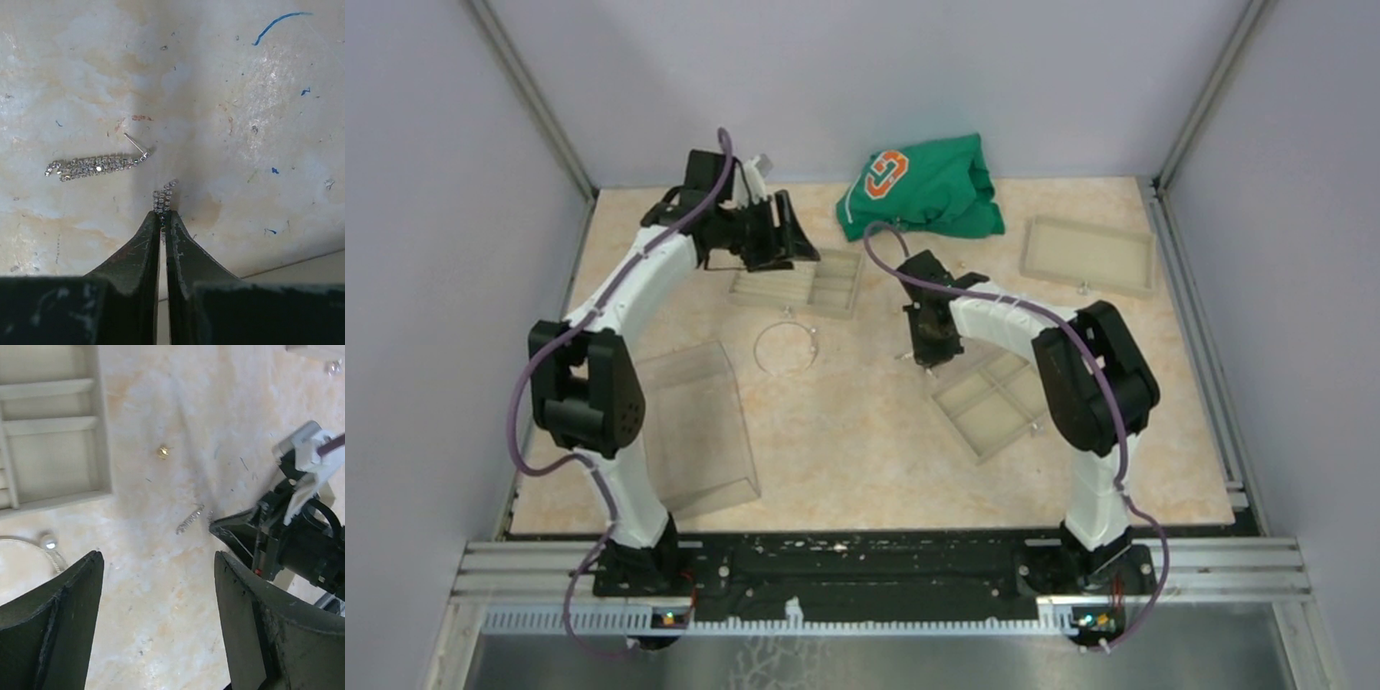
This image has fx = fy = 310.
[request] Tell me the sideways offset of the stud located at (x=163, y=452) relative to the end effector. I need it in mm. No need to be exact. Number only. Use signs: + is right.
[reply] 6
[request] How deep is the stud located at (x=163, y=452) relative to the fingertips, in the gripper's pointing direction (mm)? No need to be exact. Number only.
[reply] 185
